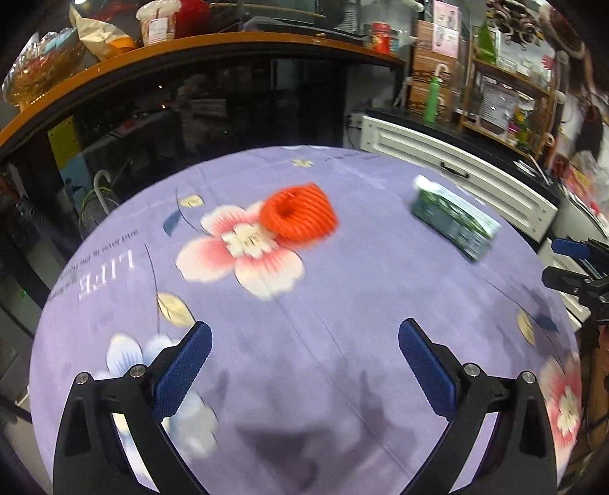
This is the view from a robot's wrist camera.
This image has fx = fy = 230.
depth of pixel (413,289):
8.3 inches.
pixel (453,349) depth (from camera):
6.4 inches.
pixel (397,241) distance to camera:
10.2 inches.
